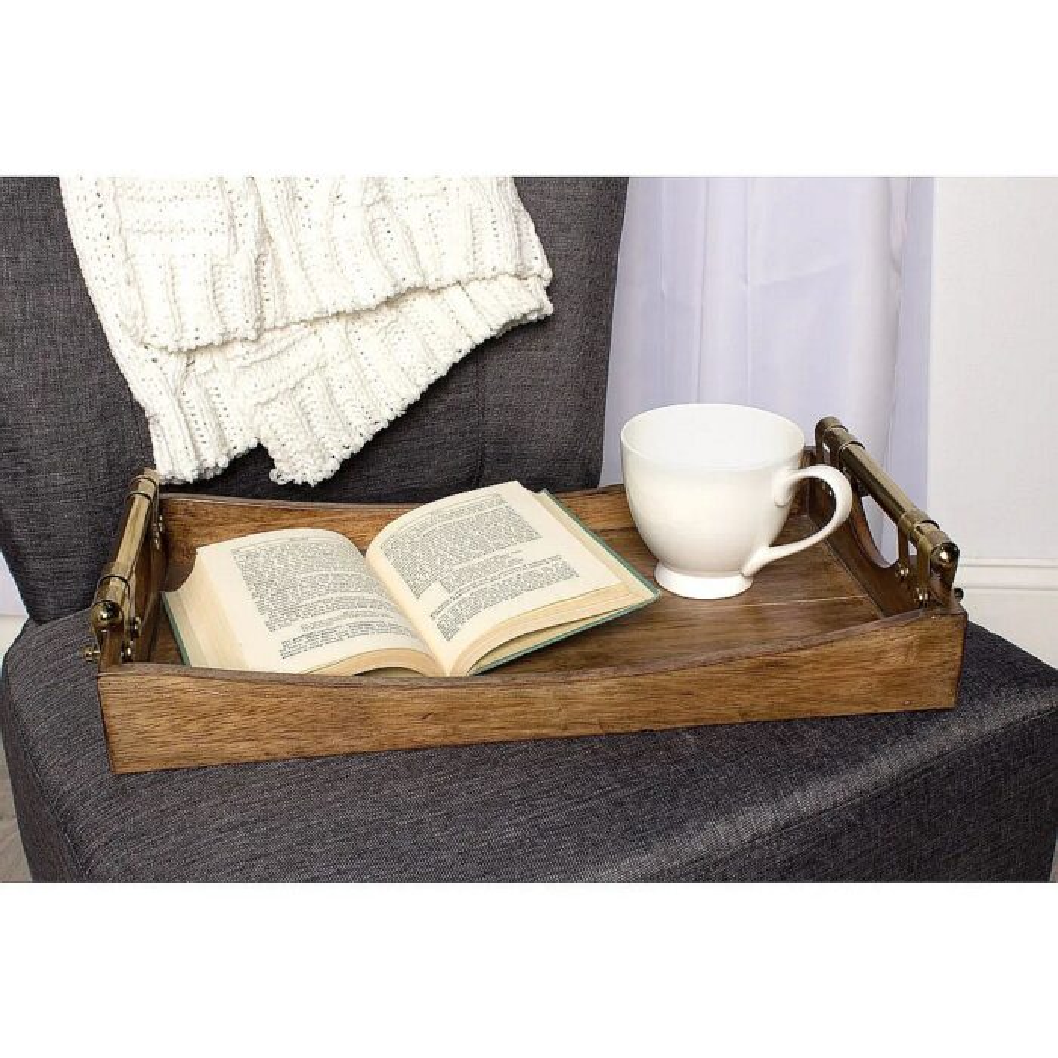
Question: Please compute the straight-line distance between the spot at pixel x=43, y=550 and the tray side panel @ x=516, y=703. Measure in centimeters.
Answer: Looks like 31.9 centimeters.

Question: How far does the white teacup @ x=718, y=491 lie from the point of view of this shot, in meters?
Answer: 0.972 meters or so.

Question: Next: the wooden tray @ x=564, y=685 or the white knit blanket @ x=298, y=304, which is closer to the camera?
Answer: The wooden tray is in front.

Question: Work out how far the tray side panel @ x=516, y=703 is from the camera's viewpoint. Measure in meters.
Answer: 0.909 meters.

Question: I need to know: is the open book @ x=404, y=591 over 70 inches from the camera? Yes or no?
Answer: No

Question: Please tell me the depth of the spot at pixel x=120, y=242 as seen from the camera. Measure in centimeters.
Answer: I'd say 101.9 centimeters.

